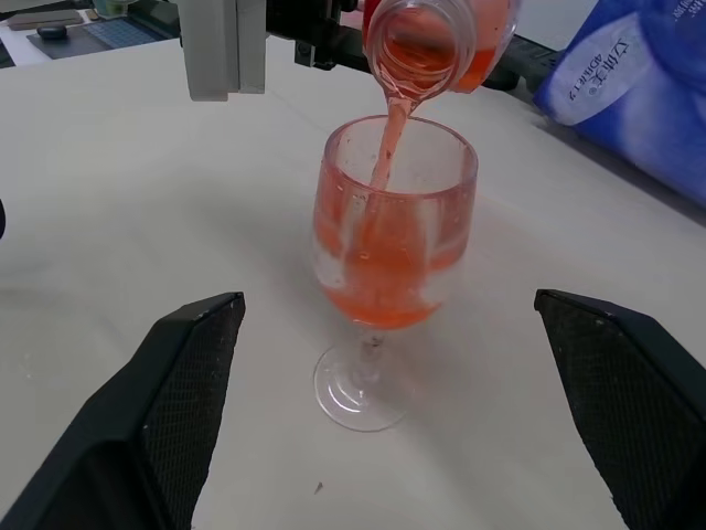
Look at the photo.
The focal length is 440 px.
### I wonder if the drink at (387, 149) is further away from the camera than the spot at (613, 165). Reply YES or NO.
NO.

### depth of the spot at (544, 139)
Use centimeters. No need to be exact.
52

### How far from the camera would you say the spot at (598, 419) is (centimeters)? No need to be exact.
8

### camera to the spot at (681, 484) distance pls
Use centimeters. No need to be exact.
6

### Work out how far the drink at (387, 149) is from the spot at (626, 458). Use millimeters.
144

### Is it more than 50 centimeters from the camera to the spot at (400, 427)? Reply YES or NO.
NO.

